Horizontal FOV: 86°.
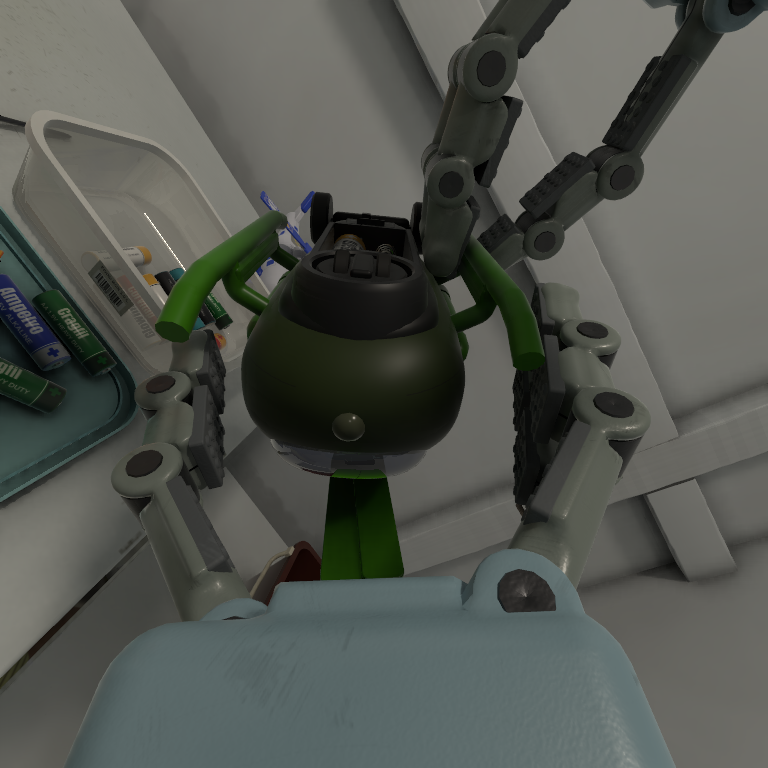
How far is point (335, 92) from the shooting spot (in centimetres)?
52.4

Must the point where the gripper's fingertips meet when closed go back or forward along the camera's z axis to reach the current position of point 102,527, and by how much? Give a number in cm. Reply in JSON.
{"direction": "forward", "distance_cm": 5.9}

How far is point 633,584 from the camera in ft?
2.24

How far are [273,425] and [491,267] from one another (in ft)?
0.24

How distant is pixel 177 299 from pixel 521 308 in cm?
7.6

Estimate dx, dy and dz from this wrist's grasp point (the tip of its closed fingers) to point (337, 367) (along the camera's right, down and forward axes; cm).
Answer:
(-0.6, 0.9, -5.6)

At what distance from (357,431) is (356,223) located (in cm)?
11.9

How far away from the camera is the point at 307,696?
46 mm

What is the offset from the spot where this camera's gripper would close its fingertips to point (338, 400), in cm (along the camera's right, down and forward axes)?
(-0.5, 1.6, -5.6)

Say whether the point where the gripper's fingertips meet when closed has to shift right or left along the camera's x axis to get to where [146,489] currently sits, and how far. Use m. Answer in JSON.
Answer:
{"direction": "left", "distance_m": 0.047}

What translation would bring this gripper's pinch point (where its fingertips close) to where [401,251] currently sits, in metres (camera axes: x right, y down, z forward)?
(0.012, -0.046, 0.035)

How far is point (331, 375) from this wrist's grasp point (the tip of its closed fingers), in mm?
58

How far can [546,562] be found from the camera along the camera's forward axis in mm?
60

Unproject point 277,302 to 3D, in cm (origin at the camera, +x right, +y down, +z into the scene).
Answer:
(-2.9, -2.2, 11.0)

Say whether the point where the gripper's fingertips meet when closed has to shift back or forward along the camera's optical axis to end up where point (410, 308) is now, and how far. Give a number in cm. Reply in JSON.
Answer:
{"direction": "back", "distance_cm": 5.0}

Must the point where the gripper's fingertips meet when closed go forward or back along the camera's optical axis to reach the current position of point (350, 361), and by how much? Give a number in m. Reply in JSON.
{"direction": "back", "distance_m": 0.055}

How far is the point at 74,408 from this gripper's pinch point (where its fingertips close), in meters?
0.18

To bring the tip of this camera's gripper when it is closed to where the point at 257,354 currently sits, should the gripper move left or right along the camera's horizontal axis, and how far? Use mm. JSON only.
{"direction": "left", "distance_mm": 25}

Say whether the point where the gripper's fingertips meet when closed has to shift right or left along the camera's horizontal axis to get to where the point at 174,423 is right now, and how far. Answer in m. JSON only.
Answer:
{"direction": "left", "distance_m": 0.049}

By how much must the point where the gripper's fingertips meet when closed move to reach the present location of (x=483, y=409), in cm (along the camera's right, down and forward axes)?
(16.0, 5.3, 49.6)
